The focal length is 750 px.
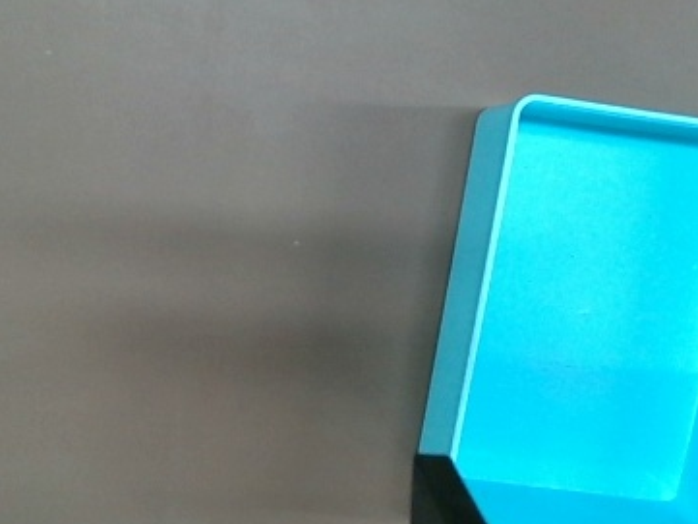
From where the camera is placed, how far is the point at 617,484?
0.665 metres

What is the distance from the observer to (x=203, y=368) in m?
0.594

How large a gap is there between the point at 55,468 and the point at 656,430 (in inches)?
19.34

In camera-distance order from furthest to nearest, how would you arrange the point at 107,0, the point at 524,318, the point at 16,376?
the point at 524,318, the point at 16,376, the point at 107,0

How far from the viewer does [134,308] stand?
1.889ft

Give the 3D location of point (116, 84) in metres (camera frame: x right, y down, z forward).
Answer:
(-0.174, -0.134, 0.538)

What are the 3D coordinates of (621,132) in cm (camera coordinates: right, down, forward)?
(20.6, -10.0, 59.4)

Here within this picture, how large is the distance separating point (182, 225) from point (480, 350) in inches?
10.12

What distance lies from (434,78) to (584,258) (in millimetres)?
187

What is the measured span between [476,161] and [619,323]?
184mm

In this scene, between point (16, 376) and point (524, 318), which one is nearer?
point (16, 376)

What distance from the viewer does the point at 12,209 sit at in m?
0.546

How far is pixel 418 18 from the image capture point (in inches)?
22.08

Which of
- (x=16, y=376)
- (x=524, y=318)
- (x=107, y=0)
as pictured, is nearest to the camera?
(x=107, y=0)

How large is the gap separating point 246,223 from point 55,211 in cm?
14.8

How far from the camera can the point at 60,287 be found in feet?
1.850

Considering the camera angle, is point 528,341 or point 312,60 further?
point 528,341

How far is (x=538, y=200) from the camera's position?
1.980 ft

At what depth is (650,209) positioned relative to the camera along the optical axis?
0.619 meters

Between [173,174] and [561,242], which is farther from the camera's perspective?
[561,242]

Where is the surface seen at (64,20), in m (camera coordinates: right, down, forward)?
(-0.211, -0.180, 0.523)

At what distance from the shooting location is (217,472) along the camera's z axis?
0.614 meters

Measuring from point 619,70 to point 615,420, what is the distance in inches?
11.07
